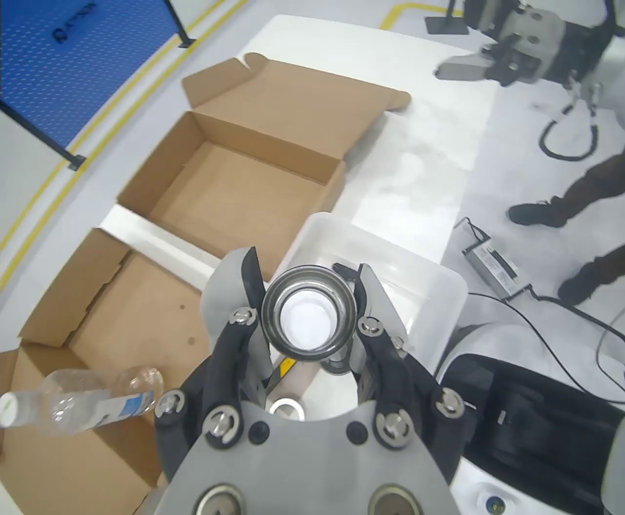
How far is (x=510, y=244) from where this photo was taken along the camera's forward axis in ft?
3.419

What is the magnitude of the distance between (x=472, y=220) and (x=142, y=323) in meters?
1.330

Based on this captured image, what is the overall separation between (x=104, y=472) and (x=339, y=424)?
0.391 m

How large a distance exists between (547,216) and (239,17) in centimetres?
290.9

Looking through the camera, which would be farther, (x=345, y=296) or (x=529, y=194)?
(x=529, y=194)

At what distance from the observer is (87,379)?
0.235m

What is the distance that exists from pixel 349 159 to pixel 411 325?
0.304m

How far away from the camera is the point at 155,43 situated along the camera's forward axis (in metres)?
1.837

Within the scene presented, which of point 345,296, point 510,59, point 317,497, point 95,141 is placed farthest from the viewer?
point 95,141

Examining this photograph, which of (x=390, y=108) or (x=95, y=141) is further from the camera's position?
(x=95, y=141)

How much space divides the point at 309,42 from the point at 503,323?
0.955m

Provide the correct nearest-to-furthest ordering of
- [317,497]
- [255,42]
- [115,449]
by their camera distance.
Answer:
[317,497] → [115,449] → [255,42]

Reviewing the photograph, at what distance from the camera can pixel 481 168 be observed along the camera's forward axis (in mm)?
1186

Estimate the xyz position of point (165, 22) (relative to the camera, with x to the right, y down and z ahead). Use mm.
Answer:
(-1219, -2102, 1811)

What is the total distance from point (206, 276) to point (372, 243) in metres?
0.270

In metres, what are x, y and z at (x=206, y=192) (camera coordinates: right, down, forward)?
(-0.189, -0.141, 0.435)

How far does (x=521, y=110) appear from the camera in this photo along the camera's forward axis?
128.1cm

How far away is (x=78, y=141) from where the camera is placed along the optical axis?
171.3 centimetres

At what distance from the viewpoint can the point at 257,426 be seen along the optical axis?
0.205 ft

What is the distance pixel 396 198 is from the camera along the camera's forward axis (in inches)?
15.43

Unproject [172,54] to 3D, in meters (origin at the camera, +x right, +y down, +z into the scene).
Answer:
(-1.218, -1.929, 1.967)

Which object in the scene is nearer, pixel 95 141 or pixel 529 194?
pixel 529 194

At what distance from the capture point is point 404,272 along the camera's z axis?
35.3 centimetres
